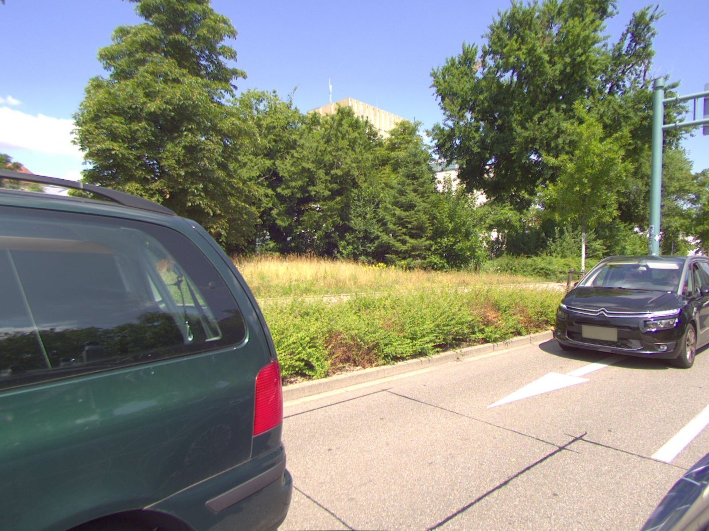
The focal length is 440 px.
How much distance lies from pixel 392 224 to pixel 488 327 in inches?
607

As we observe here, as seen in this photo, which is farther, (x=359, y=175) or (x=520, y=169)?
(x=520, y=169)

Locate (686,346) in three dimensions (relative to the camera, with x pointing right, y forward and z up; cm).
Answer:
(466, 631, -109)

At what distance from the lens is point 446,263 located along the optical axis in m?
22.5

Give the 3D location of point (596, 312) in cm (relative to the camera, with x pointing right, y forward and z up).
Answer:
(380, 703, -71)

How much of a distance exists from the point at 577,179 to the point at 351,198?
15.1 m

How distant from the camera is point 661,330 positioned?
619cm

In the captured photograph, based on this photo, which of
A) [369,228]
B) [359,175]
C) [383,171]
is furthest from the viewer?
[383,171]

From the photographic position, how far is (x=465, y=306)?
7741mm

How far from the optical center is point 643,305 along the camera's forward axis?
635 cm

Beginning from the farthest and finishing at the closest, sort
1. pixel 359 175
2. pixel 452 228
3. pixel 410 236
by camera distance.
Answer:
pixel 359 175
pixel 410 236
pixel 452 228

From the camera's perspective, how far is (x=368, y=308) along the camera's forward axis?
715cm

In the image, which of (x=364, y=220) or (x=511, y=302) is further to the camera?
(x=364, y=220)

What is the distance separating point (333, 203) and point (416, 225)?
7368mm

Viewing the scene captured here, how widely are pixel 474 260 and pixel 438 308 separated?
54.0ft

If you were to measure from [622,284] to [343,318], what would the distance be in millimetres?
4578

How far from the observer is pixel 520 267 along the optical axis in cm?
2442

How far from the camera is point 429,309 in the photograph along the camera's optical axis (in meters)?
6.87

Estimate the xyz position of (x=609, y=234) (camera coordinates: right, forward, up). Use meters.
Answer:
(17.15, 30.03, 2.00)

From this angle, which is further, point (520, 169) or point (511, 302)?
point (520, 169)

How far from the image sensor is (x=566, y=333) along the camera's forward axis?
691 centimetres

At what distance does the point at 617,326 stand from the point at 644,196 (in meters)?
35.4

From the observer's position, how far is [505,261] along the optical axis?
2519cm
